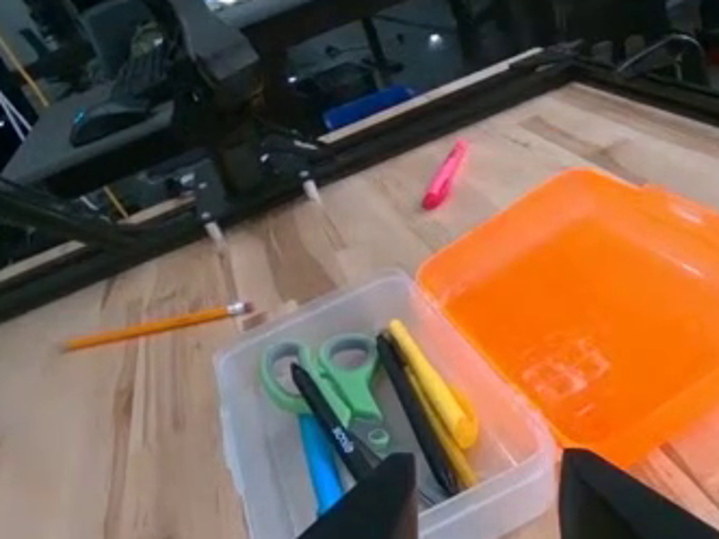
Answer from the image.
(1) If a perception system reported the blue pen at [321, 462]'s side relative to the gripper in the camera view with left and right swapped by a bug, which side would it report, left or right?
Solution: right
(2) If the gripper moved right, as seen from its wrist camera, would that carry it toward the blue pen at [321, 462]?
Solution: no
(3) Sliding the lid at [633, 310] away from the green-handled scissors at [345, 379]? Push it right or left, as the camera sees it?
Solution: right
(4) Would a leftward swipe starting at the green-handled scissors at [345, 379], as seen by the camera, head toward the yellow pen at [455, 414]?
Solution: no
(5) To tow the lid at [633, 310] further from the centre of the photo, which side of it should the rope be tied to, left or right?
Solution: right
